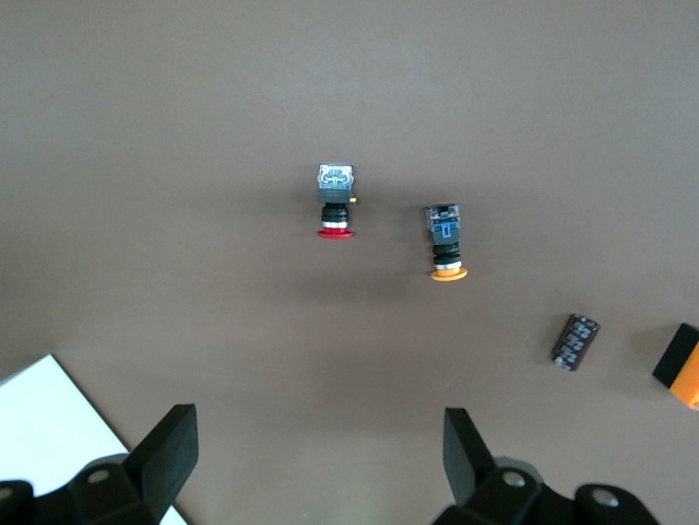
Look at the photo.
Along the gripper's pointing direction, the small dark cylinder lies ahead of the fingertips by thirty-one centimetres.
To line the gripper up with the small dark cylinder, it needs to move twenty-seven centimetres to the right.
